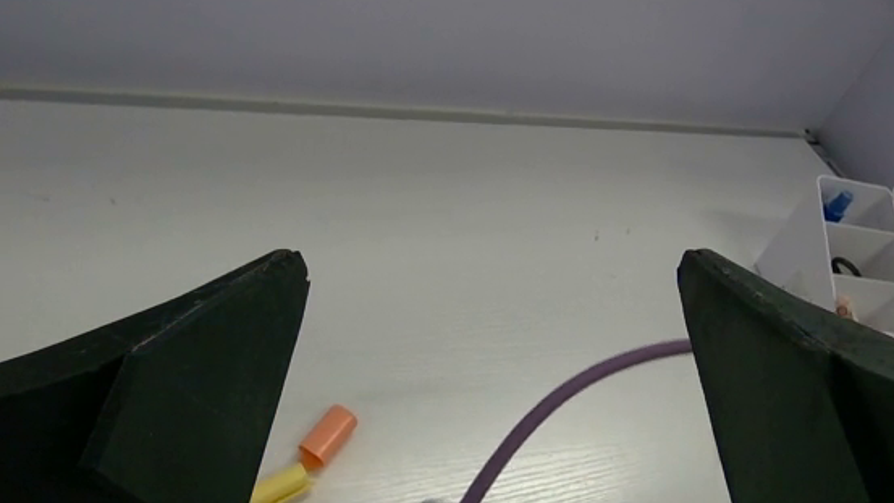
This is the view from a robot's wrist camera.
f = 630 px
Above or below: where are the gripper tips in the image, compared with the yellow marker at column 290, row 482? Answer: above
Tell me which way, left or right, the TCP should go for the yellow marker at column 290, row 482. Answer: left
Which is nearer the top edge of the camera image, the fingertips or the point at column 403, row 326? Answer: the fingertips
